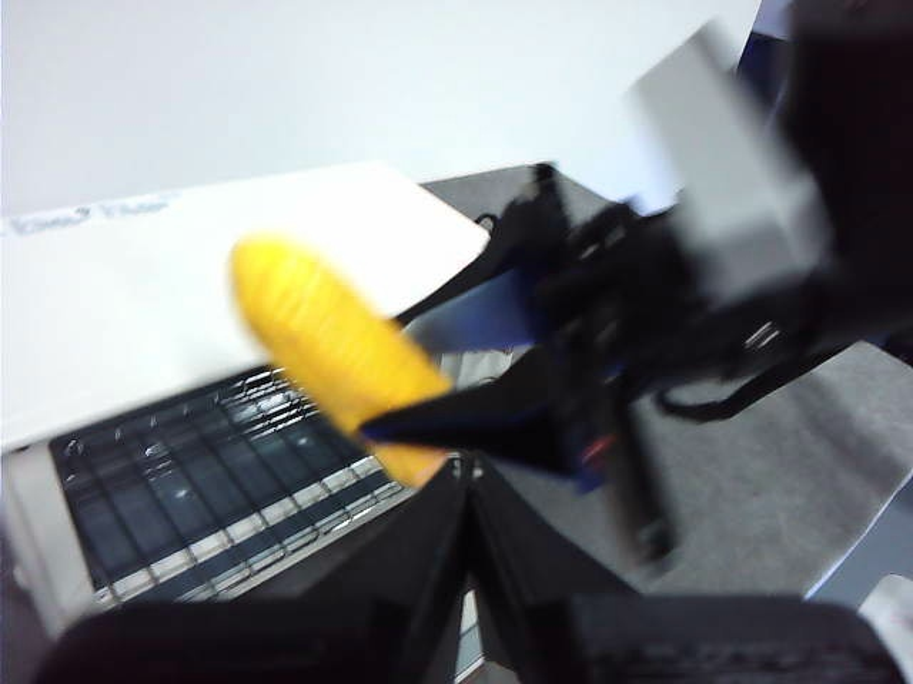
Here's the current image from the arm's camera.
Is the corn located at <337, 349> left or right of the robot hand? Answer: left
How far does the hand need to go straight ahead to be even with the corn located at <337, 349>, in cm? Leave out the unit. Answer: 10.8
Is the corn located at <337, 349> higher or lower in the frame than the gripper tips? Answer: higher
